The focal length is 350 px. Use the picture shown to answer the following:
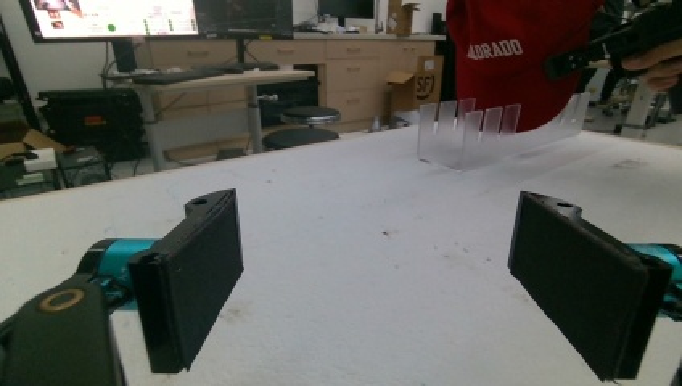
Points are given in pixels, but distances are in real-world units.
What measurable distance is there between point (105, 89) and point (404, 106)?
2.282 meters

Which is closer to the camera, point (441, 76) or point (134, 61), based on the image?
point (134, 61)

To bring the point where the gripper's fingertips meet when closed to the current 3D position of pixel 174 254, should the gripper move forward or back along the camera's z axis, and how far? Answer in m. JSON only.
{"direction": "back", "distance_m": 0.048}

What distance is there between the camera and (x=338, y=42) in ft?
9.444

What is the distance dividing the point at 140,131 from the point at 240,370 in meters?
2.634

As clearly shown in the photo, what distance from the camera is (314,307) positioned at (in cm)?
19.6

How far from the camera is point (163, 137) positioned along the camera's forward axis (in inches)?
70.92

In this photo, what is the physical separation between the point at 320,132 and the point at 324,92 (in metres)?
1.584

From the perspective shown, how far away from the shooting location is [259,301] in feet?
0.660

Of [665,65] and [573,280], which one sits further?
[665,65]

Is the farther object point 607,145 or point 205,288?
point 607,145

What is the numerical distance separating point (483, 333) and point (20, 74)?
312.5 cm

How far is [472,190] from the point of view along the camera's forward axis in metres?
0.347

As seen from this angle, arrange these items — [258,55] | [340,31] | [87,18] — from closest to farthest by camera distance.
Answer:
1. [87,18]
2. [258,55]
3. [340,31]

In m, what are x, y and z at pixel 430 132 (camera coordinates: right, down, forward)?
(0.108, -0.073, 0.424)

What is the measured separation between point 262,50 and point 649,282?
2804mm

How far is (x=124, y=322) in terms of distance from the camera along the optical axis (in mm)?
187

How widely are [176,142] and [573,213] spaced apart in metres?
2.020

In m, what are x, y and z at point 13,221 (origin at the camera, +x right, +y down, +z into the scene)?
(-0.278, 0.024, 0.294)

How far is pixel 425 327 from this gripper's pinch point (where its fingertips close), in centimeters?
9.9

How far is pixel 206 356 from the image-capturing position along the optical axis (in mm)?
166

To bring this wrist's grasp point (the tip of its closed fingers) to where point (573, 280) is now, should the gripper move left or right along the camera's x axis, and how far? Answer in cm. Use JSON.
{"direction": "right", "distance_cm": 4.2}

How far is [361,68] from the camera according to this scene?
3.073 metres

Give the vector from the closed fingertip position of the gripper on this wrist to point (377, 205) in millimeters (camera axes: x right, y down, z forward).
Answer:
(23, 4, 206)

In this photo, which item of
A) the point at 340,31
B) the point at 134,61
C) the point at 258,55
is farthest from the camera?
the point at 340,31

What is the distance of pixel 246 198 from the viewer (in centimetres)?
33.5

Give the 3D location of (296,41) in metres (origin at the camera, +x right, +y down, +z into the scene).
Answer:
(-0.345, -1.177, 2.697)
